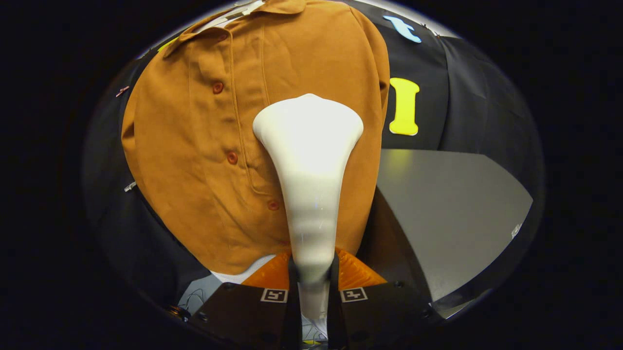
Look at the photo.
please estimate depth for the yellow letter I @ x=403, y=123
23.3in from the camera.
